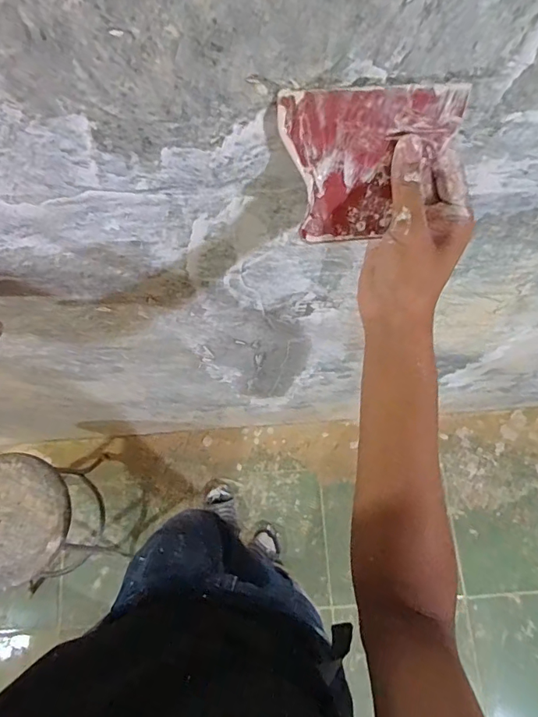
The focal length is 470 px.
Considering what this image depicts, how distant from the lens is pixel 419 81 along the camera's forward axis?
295 mm

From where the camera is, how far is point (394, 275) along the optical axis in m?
0.333

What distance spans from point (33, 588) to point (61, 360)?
102.0cm

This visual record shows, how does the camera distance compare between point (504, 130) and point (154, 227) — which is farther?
point (154, 227)

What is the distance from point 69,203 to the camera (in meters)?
0.386

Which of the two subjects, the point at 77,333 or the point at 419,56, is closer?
the point at 419,56

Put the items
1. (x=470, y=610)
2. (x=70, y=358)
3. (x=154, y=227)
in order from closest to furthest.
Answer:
1. (x=154, y=227)
2. (x=70, y=358)
3. (x=470, y=610)

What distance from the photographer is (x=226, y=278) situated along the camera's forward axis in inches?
21.22

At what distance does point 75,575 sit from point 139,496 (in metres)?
0.316

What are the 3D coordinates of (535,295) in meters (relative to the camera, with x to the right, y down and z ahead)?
(0.371, -0.087, 0.653)

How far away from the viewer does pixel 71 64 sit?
0.882 ft

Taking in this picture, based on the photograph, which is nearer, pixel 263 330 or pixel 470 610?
pixel 263 330

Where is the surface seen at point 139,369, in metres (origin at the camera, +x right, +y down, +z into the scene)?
(-0.241, 0.021, 0.871)

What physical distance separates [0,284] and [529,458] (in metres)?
1.633

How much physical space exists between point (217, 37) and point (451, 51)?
137 mm

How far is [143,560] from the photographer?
731 mm

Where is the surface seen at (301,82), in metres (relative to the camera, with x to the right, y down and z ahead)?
(0.020, -0.171, 0.289)

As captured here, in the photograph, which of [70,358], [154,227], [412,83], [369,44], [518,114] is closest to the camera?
[369,44]

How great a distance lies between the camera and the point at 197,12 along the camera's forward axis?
0.245 metres

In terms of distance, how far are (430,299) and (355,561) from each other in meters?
0.233

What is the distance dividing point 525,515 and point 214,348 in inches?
51.06

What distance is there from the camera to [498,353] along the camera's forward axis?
3.019 feet

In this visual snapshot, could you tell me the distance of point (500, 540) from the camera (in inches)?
59.01
